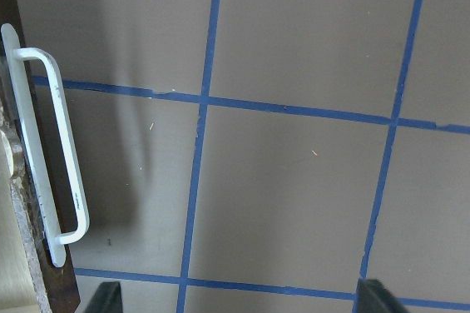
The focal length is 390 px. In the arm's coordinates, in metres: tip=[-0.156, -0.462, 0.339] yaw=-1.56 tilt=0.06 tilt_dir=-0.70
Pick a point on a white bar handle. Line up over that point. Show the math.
White bar handle: pixel (17, 55)
Going straight down, the gripper lands at: (215, 184)
Gap right in the image ≈ -0.160 m
Gap up in the image ≈ 0.128 m
Image right, in the arm's axes = (cos(yaw), sin(yaw)) = (cos(-1.56), sin(-1.56)) = (0.011, -1.000)
Image up, in the arm's axes = (-sin(yaw), cos(yaw)) = (1.000, 0.011)
Move = gap right × image right + gap up × image up = -0.160 × (0.011, -1.000) + 0.128 × (1.000, 0.011) = (0.126, 0.161) m
New position = tip + move = (-0.156, -0.462) + (0.126, 0.161) = (-0.030, -0.301) m
Length of the move = √(0.126² + 0.161²) = 0.204 m
Lined up before the move (within 0.02 m)? 0.204 ≥ 0.02, so no
